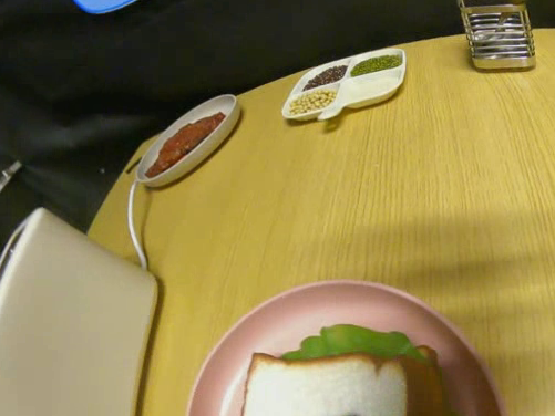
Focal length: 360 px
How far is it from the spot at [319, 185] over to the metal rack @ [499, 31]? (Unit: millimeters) Looks like 286 millimeters.
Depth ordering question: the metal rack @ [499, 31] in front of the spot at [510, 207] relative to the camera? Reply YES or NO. NO
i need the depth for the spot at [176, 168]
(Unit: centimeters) It's roughly 49.9 centimeters from the lens.
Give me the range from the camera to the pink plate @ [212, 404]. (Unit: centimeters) The depth is 20.8 centimeters.
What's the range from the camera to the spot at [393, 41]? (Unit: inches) Approximately 21.9 inches.
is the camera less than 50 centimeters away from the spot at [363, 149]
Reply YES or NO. YES
